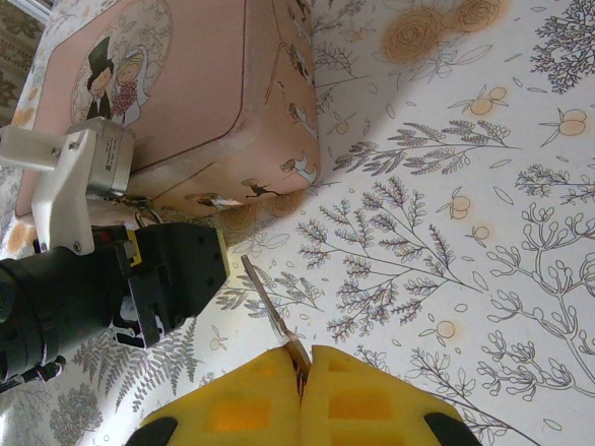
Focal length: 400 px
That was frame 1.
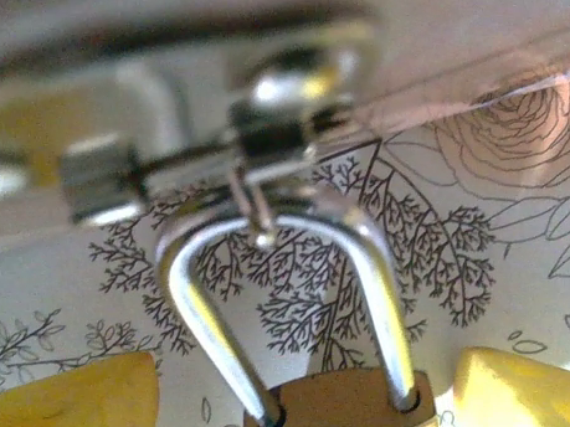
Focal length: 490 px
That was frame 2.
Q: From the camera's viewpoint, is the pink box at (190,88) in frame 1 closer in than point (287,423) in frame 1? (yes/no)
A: no
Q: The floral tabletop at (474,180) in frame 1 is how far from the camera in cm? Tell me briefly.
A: Around 22.2 centimetres.
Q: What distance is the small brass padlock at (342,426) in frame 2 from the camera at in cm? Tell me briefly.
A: Maybe 8.2 centimetres.
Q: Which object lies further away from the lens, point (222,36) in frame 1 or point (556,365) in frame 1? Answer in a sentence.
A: Point (222,36) in frame 1 is more distant.
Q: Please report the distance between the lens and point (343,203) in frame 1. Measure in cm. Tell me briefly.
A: 26.2 centimetres.
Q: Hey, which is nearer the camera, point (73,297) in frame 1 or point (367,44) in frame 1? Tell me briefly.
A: Closer: point (73,297) in frame 1
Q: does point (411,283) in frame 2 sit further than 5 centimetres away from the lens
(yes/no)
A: yes
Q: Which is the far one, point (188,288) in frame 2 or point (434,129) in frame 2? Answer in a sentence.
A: Point (434,129) in frame 2, it's more distant.
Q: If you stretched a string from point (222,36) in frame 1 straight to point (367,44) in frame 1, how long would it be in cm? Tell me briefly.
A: Roughly 11.0 centimetres in a straight line.
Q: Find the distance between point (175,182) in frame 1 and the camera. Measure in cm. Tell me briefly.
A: Close to 25.4 centimetres.
